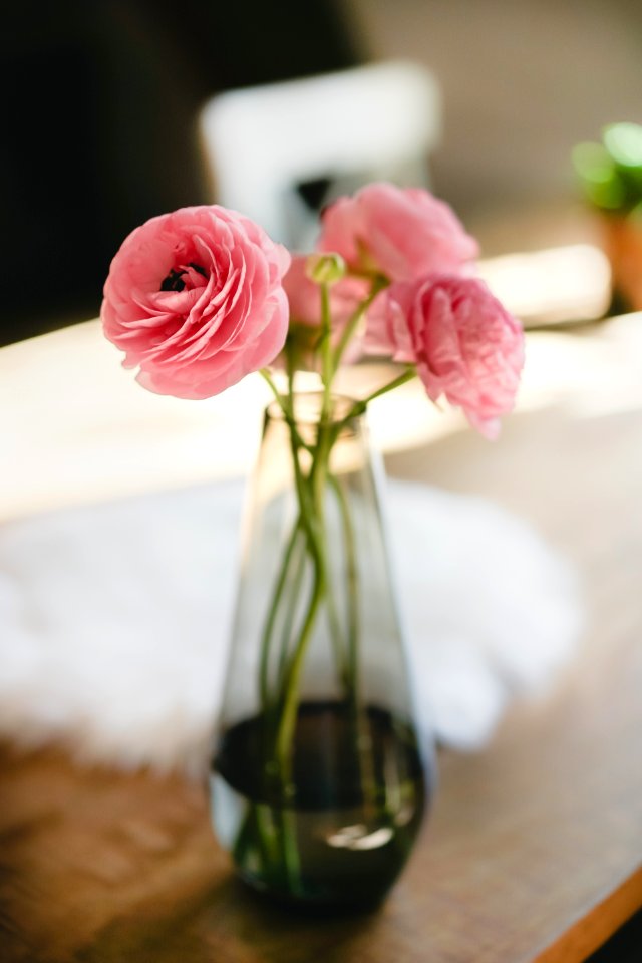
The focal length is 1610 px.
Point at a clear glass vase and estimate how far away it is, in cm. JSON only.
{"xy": [319, 675], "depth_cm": 67.3}
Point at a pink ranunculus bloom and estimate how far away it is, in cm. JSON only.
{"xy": [197, 301], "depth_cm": 56.1}
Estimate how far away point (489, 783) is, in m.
0.784
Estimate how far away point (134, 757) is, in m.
0.789
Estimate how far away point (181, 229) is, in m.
0.567
